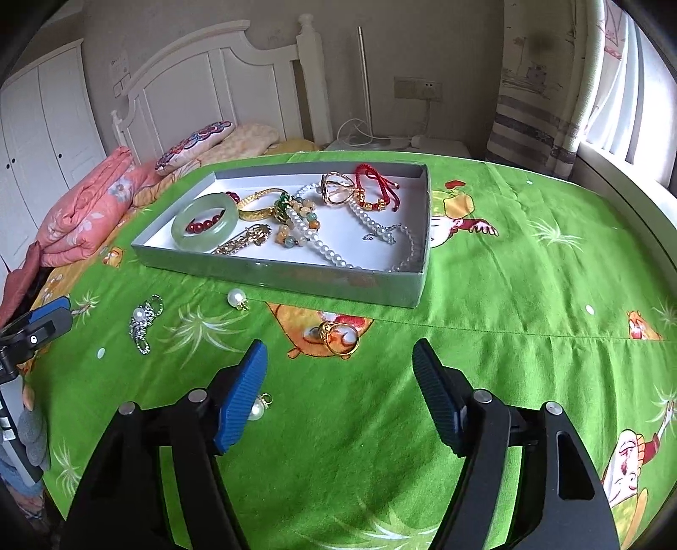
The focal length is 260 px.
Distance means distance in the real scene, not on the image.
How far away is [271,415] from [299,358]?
0.038 m

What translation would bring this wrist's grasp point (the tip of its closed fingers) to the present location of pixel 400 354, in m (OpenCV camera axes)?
(0.033, 0.006, 0.012)

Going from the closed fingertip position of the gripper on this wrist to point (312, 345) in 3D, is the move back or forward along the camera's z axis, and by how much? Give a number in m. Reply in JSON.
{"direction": "forward", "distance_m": 0.023}

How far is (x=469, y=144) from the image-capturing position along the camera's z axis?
32.90 inches

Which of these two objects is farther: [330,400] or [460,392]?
[330,400]

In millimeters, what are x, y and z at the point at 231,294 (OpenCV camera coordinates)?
(-78, 10, 175)

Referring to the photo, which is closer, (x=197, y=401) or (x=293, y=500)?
(x=197, y=401)

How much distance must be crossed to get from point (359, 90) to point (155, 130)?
47.13 inches

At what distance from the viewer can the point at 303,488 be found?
0.094 metres

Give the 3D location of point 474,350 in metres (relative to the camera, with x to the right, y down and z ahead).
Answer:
(0.078, 0.041, 0.135)

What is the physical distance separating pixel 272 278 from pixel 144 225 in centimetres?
30.6

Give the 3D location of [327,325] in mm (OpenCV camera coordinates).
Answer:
(-8, 29, 161)

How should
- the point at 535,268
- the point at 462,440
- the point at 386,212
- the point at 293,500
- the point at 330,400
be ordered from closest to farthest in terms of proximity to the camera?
the point at 462,440 < the point at 293,500 < the point at 330,400 < the point at 535,268 < the point at 386,212

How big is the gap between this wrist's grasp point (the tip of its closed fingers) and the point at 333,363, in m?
0.018

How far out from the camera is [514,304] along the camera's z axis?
0.150m

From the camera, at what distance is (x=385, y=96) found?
2.631ft

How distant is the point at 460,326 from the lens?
0.146 meters

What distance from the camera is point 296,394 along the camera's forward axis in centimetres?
13.1

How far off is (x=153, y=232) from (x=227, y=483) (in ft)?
0.892

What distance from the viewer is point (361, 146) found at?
0.815 meters

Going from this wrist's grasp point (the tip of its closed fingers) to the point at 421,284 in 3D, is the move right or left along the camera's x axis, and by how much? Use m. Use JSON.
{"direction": "right", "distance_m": 0.045}

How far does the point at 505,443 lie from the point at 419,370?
0.176 ft

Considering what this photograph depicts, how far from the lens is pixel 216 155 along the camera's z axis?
30.24 inches

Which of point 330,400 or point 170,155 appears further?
point 170,155

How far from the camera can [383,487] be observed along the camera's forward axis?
0.091 m

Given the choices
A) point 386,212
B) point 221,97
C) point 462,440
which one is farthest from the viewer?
point 221,97

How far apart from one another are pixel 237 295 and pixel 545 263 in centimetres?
25.0
